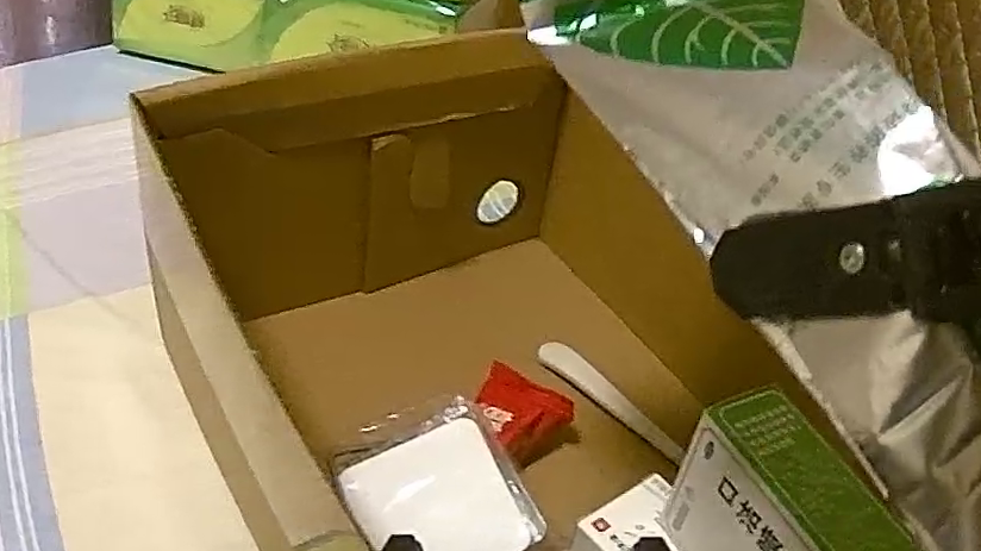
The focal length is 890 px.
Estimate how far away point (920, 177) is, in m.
0.16
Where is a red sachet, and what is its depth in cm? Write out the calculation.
Position in the image: (526, 412)
Edges: (477, 396), (556, 437)
Span in the image = sqrt((556 - 477)^2 + (437 - 396)^2) = 89 px
Physical span ≈ 3.7 cm
Depth = focal length * physical span / span in the image = 890 * 3.7 / 89 = 37.0 cm
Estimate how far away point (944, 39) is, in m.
0.69
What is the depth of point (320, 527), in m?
0.20
